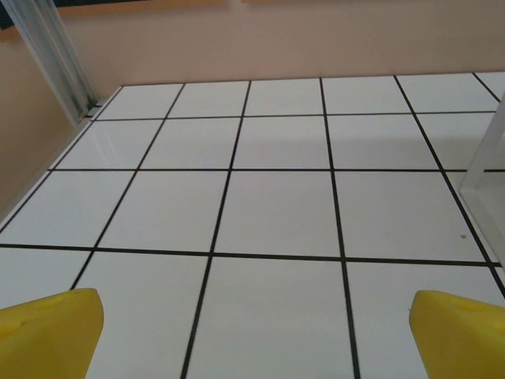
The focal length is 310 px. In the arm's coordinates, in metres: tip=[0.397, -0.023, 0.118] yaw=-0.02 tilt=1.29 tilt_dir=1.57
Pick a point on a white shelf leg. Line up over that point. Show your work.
White shelf leg: at (485, 158)
Where the gripper would land: below the picture
Offset right in the picture ≈ 0.175 m
Offset up in the picture ≈ 0.150 m
Picture right, in the arm's axes = (cos(yaw), sin(yaw)) = (cos(-0.02), sin(-0.02)) = (1.000, -0.020)
Picture up, in the arm's axes = (-sin(yaw), cos(yaw)) = (0.020, 1.000)
Move = offset right · picture right + offset up · picture up = 0.175 · (1.000, -0.020) + 0.150 · (0.020, 1.000) = (0.178, 0.146) m
New position = tip + move = (0.397, -0.023) + (0.178, 0.146) = (0.575, 0.123) m
Distance to move = √(0.178² + 0.146²) = 0.230 m
Already lined up (within 0.02 m)? 0.230 ≥ 0.02, so no
